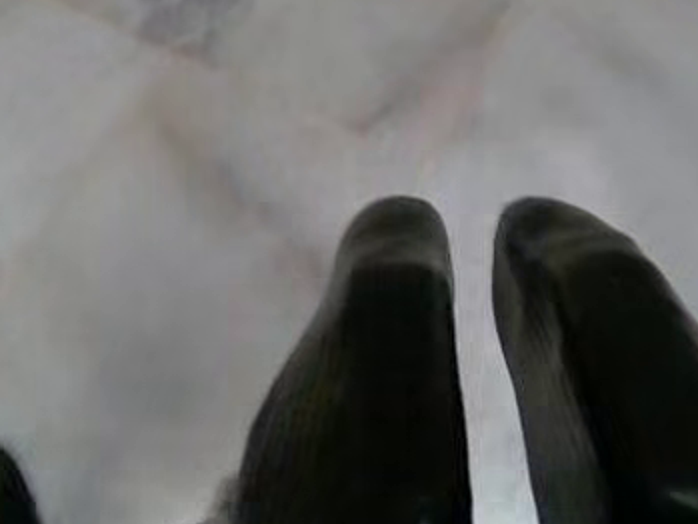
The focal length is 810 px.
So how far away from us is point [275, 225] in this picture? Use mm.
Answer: It's about 686 millimeters away.
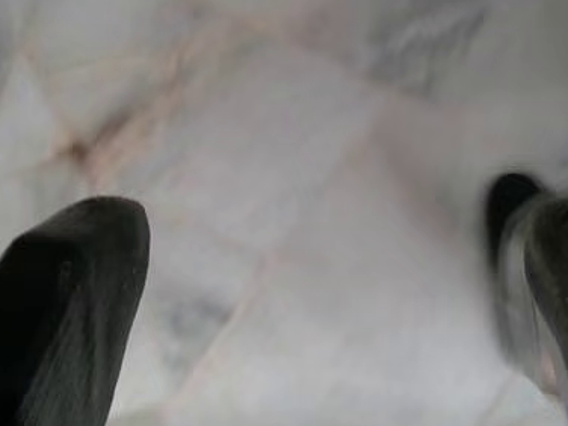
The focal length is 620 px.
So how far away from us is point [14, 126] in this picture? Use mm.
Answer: It's about 765 millimeters away.
